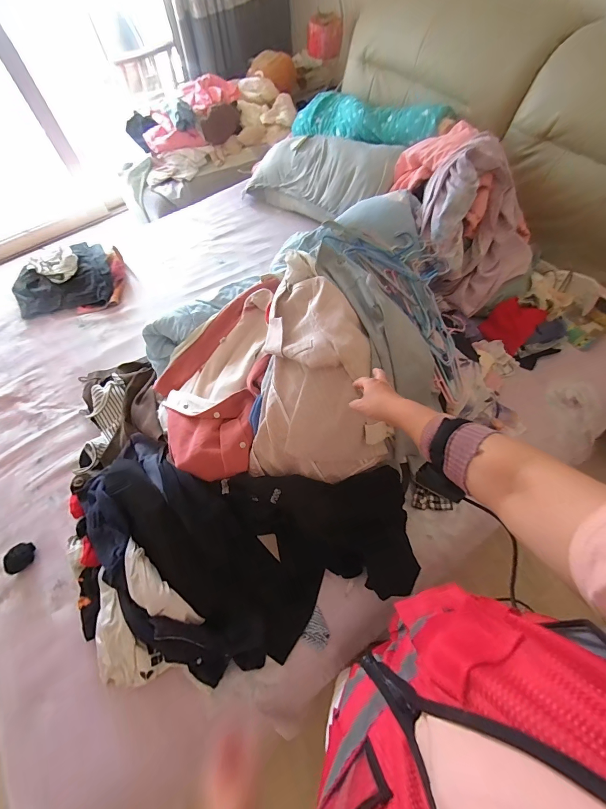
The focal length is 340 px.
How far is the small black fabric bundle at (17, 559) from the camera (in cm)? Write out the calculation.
Edges: (3, 558), (35, 558)
Actual size ≈ 8.3 cm
Size in the image = 35 − 3 = 32 px
Distance = focal length × actual size / size in the image = 340 × 8.3 / 32 = 88.2 cm
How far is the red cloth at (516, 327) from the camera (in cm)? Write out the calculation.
Edges: (544, 310), (507, 353)
Actual size ≈ 18.9 cm
Size in the image = √((544 − 507)² + (353 − 310)²) = 57 px
Distance = focal length × actual size / size in the image = 340 × 18.9 / 57 = 112.7 cm
